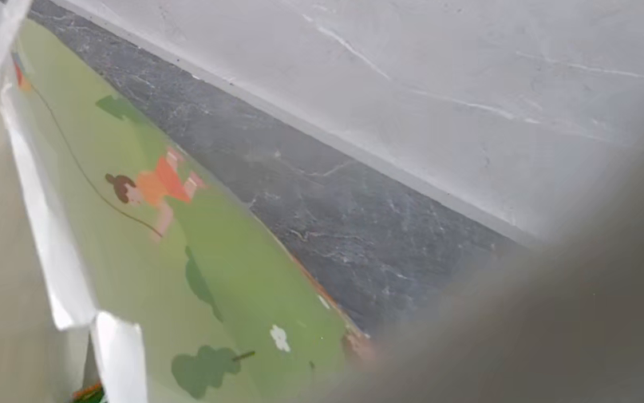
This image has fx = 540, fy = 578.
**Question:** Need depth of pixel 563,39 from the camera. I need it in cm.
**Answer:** 46.5 centimetres

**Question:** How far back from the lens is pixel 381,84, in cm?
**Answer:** 51.3 centimetres

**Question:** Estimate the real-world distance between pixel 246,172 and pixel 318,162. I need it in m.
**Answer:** 0.072 metres

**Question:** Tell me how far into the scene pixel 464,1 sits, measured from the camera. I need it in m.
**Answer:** 0.459 metres

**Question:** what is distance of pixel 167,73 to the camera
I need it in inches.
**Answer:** 19.3 inches

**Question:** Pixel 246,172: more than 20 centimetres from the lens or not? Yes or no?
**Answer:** yes

